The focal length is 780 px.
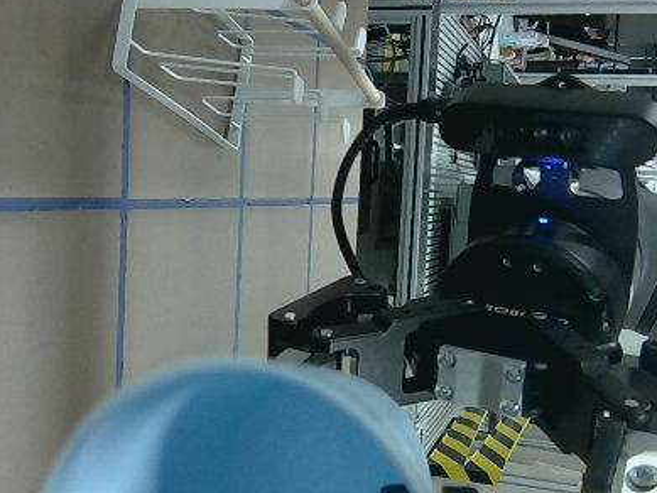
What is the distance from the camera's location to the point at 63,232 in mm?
639

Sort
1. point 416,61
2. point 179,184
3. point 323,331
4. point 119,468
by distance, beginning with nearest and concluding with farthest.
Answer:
point 119,468 < point 323,331 < point 179,184 < point 416,61

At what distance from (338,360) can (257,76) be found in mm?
728

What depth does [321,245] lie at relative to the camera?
3.999 ft

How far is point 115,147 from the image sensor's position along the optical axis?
0.70 m

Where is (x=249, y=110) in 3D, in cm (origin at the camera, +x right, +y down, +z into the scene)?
(-9.3, -16.1, 93.5)

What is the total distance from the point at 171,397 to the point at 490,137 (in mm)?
167

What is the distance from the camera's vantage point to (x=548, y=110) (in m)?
0.29

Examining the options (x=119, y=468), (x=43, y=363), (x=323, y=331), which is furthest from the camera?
(x=43, y=363)

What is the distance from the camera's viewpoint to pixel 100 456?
0.17 meters

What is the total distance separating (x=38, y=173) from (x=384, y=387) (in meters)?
0.42

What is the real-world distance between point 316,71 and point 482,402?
0.92m

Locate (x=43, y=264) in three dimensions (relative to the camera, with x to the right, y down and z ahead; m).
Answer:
(-0.221, 0.014, 0.620)

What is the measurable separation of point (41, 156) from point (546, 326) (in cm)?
46.2

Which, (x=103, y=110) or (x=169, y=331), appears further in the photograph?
(x=169, y=331)

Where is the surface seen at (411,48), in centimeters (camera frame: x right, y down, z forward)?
(20.2, -48.4, 190.8)

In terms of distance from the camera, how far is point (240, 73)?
0.90m

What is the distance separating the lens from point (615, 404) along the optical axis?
0.22m

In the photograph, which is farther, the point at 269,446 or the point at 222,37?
the point at 222,37

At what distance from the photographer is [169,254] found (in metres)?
0.80

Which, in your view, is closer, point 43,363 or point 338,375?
point 338,375

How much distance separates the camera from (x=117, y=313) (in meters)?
0.72

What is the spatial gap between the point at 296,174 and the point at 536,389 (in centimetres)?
85.9
